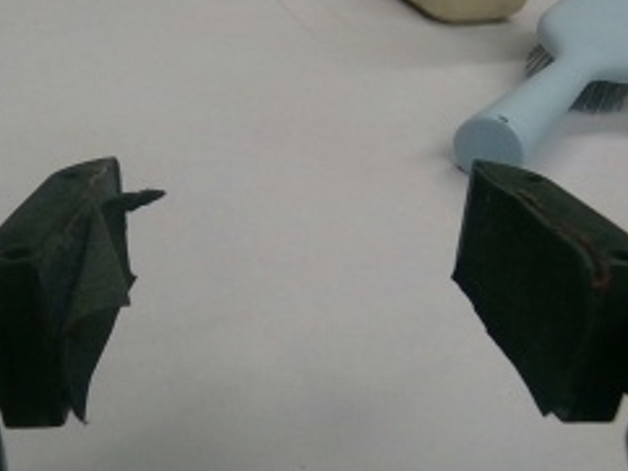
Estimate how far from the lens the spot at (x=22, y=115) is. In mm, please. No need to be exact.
224 millimeters

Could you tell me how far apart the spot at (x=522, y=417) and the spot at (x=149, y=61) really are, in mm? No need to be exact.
226 millimeters

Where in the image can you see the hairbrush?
(x=585, y=66)

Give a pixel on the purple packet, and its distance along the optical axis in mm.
This image doesn't seem to have a purple packet in it.

